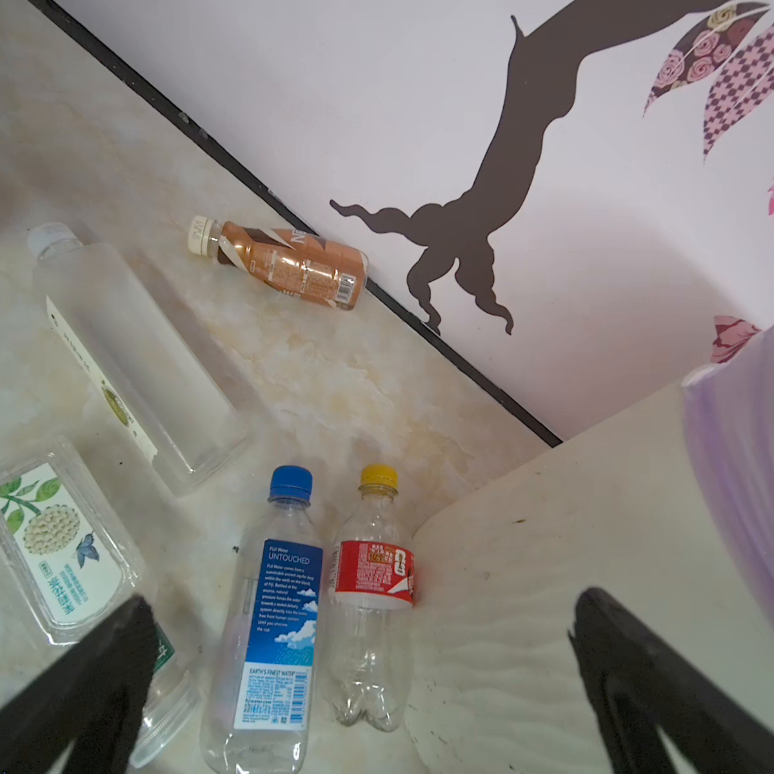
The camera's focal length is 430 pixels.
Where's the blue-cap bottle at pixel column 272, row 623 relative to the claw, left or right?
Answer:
left
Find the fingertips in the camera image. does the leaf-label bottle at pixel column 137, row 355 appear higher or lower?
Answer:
higher
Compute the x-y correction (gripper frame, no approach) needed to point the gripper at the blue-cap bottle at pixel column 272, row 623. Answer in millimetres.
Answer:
left 51 millimetres, then down 153 millimetres
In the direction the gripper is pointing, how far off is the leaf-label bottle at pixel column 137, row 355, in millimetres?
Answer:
206 millimetres
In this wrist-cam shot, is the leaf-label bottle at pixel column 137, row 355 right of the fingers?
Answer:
no
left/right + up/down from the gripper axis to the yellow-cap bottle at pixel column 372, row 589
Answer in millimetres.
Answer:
right 8 millimetres, then down 165 millimetres
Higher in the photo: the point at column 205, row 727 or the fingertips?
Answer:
the fingertips
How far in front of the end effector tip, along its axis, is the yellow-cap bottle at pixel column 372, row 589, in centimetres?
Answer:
13.3 centimetres
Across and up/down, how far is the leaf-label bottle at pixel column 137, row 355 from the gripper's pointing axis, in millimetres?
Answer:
left 150 millimetres, then down 38 millimetres
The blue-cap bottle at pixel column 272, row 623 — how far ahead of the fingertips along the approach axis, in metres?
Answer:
0.103 metres
